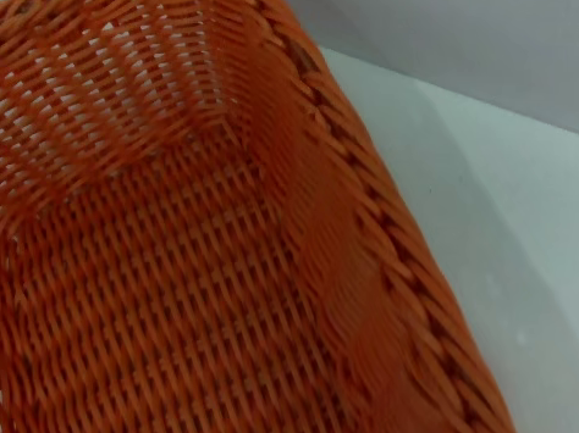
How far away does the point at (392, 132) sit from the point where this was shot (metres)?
0.355 metres
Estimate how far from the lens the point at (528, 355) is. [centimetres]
29.6 centimetres
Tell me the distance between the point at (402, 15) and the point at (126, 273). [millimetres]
172 millimetres
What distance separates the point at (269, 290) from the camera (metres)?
0.326 metres
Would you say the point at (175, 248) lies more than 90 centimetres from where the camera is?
no
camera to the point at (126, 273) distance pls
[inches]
13.8 inches
